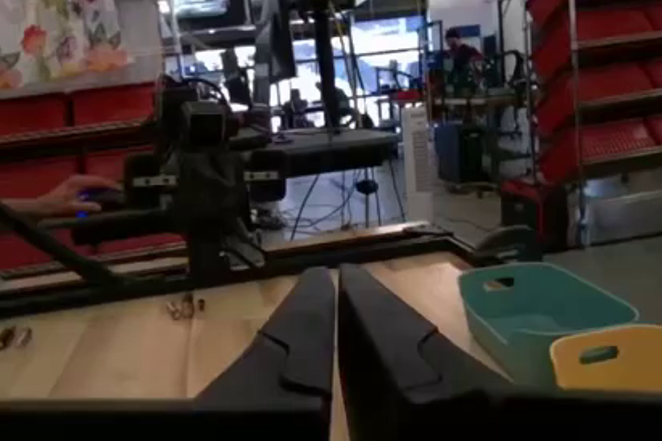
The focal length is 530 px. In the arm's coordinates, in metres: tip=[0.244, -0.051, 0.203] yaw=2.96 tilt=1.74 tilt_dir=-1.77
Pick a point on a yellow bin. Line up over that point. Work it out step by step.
Yellow bin: pixel (635, 358)
Where the gripper would land: below the picture
Offset right in the picture ≈ 0.241 m
Offset up in the picture ≈ 0.259 m
Picture right, in the arm's axes = (cos(yaw), sin(yaw)) = (cos(2.96), sin(2.96)) = (-0.984, 0.181)
Picture up, in the arm's axes = (-sin(yaw), cos(yaw)) = (-0.181, -0.984)
Move = offset right · picture right + offset up · picture up = 0.241 · (-0.984, 0.181) + 0.259 · (-0.181, -0.984) = (-0.284, -0.211) m
Goal = tip + move = (0.244, -0.051) + (-0.284, -0.211) = (-0.040, -0.262) m
Length of the move = √((-0.284)² + (-0.211)²) = 0.354 m
Lined up already (within 0.02 m)? 0.354 ≥ 0.02, so no
